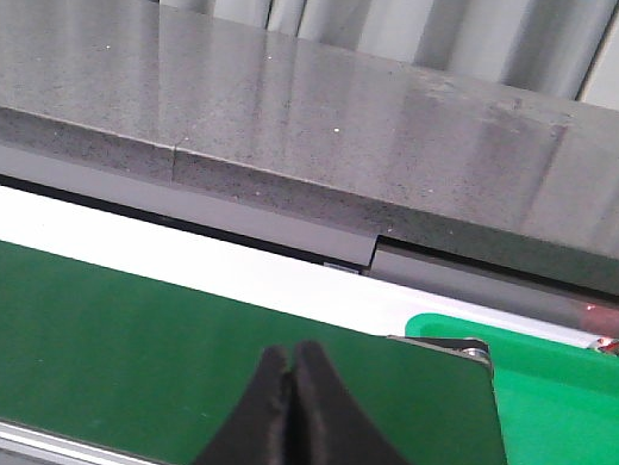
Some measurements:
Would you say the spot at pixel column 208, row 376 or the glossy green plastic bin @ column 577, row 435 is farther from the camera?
the glossy green plastic bin @ column 577, row 435
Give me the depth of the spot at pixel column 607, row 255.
57.3 centimetres
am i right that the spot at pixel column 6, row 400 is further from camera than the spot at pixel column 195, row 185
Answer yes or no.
no
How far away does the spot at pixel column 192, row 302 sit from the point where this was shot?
42.2 centimetres
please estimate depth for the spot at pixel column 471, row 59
110.1 centimetres
